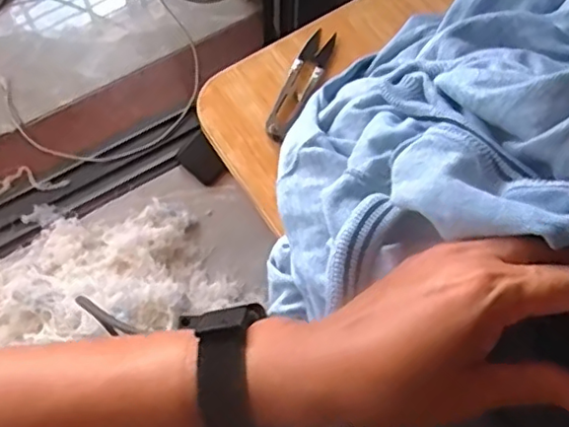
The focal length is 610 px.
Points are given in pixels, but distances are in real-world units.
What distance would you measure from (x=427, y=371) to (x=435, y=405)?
0.061ft

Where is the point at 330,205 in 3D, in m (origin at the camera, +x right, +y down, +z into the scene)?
(0.025, -0.004, 0.336)

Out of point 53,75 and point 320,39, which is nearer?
point 320,39

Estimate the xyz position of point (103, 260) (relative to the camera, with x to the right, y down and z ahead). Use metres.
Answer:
(-0.258, 0.067, 0.875)

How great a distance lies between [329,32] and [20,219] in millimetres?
654

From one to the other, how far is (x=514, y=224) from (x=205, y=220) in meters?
0.723

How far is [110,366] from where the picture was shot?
26.2cm

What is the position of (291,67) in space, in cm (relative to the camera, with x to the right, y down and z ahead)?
(0.5, -10.8, 45.7)

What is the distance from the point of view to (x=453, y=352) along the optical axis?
24.8 cm

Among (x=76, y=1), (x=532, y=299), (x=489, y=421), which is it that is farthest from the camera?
(x=76, y=1)

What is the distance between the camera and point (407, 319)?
0.836 feet

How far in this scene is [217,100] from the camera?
450 millimetres

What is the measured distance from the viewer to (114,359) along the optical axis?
0.265 metres

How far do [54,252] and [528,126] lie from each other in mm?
752

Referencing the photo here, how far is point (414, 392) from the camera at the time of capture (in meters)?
0.252

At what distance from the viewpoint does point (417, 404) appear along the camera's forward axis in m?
0.255

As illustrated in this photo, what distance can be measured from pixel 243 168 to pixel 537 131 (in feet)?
0.691

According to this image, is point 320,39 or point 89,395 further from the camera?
point 320,39

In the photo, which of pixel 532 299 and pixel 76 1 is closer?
pixel 532 299

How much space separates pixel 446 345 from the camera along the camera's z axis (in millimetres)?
247

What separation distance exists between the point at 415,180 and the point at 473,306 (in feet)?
0.246

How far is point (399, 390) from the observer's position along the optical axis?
0.824 feet

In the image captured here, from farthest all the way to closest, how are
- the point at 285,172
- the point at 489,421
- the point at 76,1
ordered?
the point at 76,1
the point at 285,172
the point at 489,421
